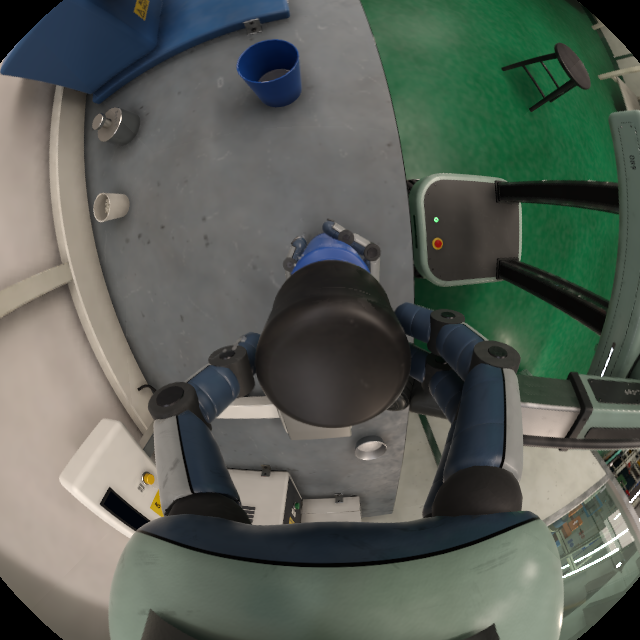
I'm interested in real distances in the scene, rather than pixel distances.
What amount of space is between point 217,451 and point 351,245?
0.816 feet

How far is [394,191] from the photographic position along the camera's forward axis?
0.348 meters

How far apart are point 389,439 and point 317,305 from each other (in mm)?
610

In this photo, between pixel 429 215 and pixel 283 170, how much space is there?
717 millimetres

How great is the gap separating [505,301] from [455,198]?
2.737ft

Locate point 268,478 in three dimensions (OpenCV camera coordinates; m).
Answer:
(-0.152, 0.467, 0.615)

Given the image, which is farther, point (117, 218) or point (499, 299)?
point (499, 299)

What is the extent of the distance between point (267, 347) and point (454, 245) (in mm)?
1024

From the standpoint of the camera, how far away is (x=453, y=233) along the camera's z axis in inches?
33.95

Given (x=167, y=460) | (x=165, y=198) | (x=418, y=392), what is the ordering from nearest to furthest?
(x=167, y=460), (x=418, y=392), (x=165, y=198)

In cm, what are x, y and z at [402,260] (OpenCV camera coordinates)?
(14.0, -10.1, 39.5)

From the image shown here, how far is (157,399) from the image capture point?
74mm

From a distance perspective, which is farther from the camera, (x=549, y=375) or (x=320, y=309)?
(x=549, y=375)

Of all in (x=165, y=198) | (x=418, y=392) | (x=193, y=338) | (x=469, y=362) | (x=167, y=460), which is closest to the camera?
(x=167, y=460)

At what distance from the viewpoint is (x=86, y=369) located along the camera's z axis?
373mm

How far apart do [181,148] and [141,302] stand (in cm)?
32.5

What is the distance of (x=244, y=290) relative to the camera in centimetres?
42.5

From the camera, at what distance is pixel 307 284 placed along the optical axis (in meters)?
0.109

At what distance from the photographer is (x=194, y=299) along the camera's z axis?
0.434 metres

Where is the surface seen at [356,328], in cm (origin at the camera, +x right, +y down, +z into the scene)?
(1.3, 0.3, 8.9)

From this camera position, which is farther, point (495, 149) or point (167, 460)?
point (495, 149)

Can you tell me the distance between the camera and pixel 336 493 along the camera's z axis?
709 millimetres

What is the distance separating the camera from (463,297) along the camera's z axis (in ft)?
4.062
